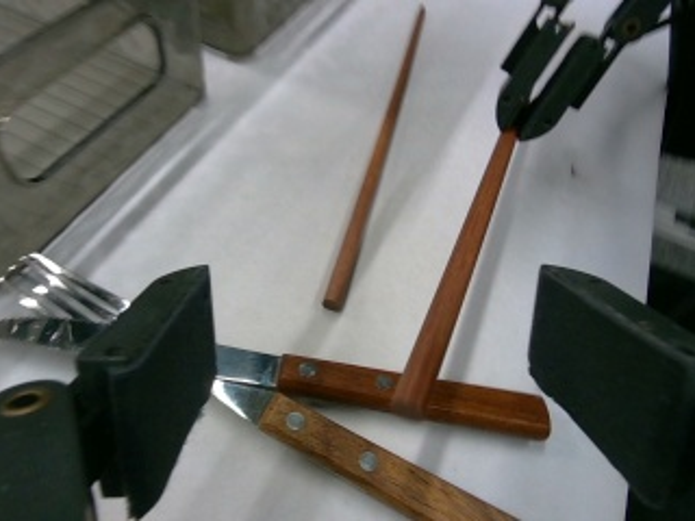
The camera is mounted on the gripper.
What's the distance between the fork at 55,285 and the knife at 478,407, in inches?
6.5
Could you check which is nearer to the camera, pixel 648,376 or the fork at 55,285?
pixel 648,376
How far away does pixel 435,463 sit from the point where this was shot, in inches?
6.5
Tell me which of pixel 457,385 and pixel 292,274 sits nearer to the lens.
pixel 457,385
